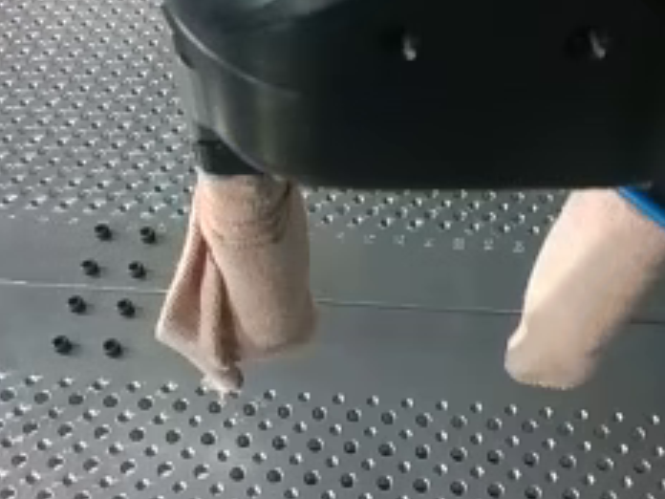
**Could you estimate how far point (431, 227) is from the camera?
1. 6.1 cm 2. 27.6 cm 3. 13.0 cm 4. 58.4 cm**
4

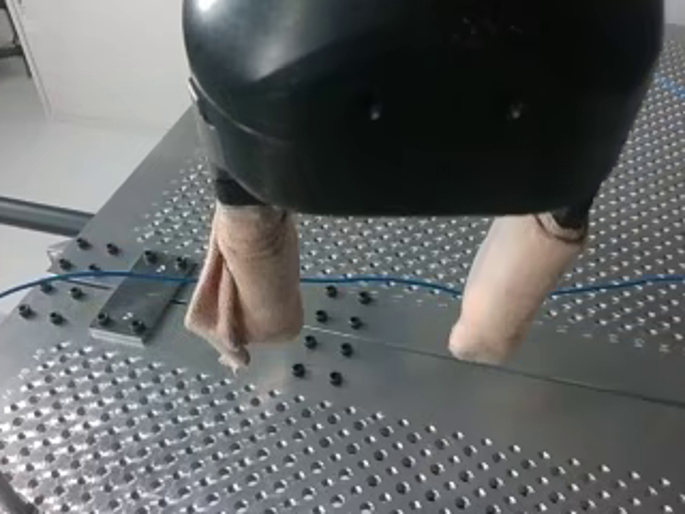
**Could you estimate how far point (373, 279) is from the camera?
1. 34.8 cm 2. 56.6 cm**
2

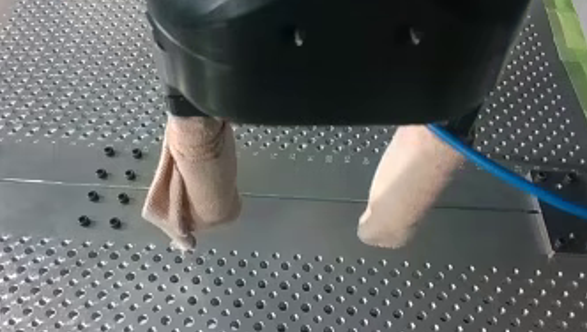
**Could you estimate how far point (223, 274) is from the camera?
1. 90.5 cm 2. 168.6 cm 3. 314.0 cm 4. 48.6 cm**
4

